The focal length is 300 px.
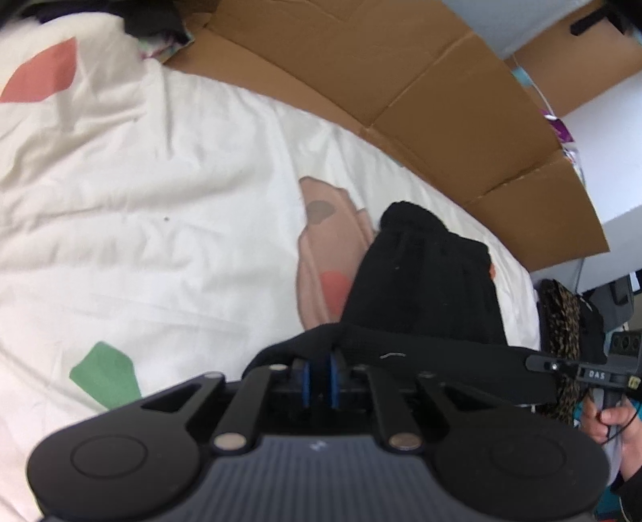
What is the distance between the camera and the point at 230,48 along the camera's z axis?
0.323m

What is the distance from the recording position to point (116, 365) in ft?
0.445

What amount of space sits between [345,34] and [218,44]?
0.171 m

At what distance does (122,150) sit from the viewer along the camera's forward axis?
17.6 centimetres

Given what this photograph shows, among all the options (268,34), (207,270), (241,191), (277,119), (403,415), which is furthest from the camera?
(268,34)

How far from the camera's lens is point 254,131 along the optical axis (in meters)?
0.247

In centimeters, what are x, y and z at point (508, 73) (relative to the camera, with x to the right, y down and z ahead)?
(23.0, -23.9, 26.2)

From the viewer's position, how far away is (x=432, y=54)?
0.288m

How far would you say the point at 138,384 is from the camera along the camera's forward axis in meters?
0.139

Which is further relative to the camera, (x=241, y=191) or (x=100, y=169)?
(x=241, y=191)

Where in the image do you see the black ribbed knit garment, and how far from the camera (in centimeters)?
(422, 282), 24.3 centimeters

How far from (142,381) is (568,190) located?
545 millimetres

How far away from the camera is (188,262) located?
0.602 feet

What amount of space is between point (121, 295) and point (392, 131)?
0.392 metres

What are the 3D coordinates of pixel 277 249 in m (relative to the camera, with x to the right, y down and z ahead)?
(-0.032, -0.009, 0.222)

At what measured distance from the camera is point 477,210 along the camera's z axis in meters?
0.449

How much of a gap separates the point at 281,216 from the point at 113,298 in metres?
0.138

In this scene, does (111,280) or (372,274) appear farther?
(372,274)
